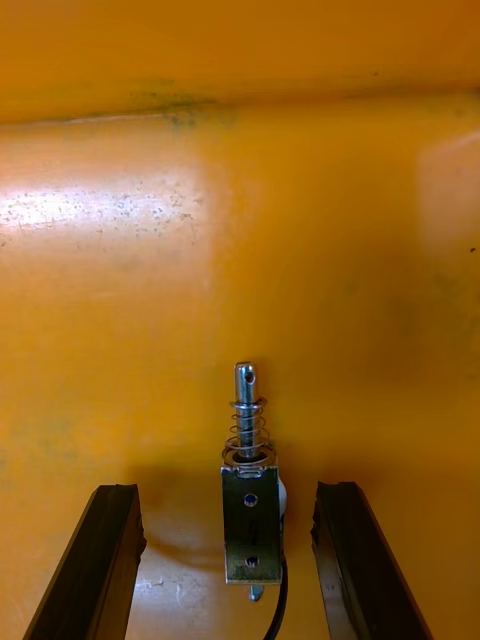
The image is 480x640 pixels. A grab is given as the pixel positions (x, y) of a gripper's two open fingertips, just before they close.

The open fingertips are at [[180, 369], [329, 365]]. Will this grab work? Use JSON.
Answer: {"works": false, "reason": "slips"}

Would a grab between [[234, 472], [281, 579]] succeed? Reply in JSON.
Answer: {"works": false, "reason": "finger_hits_object"}

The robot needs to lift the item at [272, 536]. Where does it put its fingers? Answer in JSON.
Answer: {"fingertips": [[183, 462], [326, 464]]}

